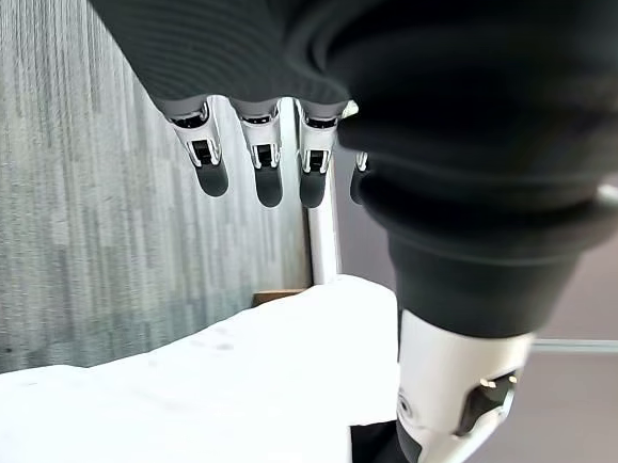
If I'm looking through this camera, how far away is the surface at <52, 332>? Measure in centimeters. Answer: That's 51.3 cm.
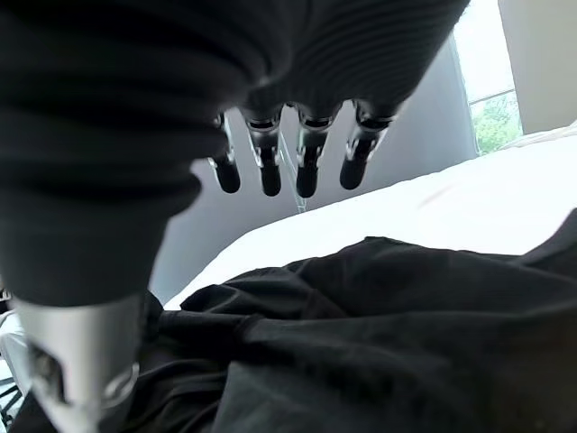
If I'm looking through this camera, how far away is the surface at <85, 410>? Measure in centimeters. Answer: That's 7.7 cm.
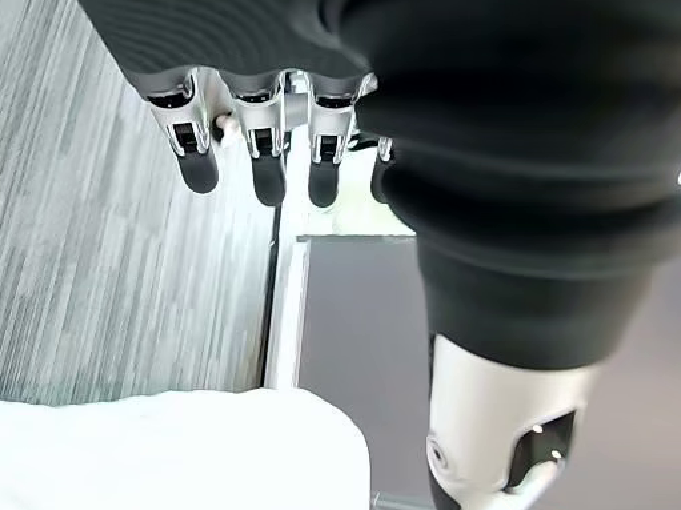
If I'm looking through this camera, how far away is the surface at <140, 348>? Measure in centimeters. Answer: That's 83.8 cm.
